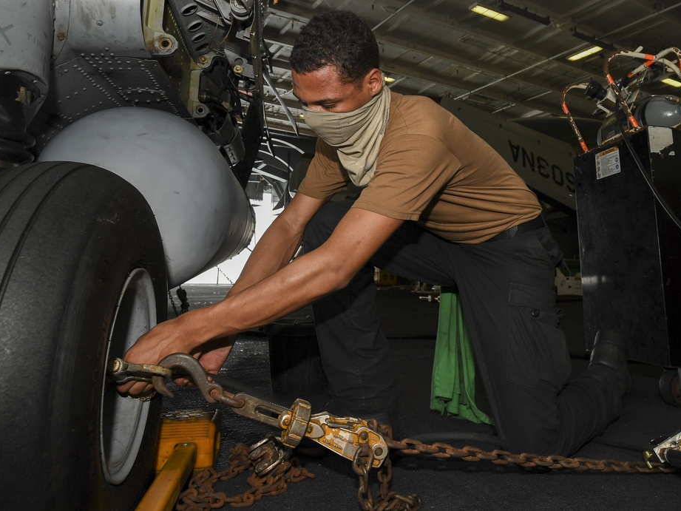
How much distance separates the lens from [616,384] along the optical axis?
1.66 m

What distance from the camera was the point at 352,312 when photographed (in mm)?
1507

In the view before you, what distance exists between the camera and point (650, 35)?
29.2 feet

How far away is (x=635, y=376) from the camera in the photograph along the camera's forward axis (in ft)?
7.95

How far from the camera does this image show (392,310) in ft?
18.5

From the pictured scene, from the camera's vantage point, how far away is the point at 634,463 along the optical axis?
1256 millimetres

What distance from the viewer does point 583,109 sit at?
42.8ft

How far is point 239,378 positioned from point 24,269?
1789 mm

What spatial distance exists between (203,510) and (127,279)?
532 millimetres

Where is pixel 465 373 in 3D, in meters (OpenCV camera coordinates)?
(0.45, 0.42, 1.78)

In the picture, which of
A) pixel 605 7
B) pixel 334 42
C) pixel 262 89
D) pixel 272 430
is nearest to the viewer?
pixel 334 42

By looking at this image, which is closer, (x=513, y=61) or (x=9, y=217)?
(x=9, y=217)

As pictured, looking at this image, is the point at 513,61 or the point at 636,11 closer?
the point at 636,11

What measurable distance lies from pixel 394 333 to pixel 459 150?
8.31ft

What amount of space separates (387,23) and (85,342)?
30.3 ft

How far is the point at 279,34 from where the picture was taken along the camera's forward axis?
30.5 ft

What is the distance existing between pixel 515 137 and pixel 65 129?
518cm

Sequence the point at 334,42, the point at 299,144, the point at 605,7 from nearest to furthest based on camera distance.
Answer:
1. the point at 334,42
2. the point at 605,7
3. the point at 299,144

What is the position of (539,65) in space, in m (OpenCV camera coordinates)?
(4.08, -3.90, 10.11)

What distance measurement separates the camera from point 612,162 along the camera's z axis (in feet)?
6.97

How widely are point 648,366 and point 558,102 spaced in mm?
11209

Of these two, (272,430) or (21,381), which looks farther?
(272,430)

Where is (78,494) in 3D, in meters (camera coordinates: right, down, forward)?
(-0.38, 0.35, 0.73)
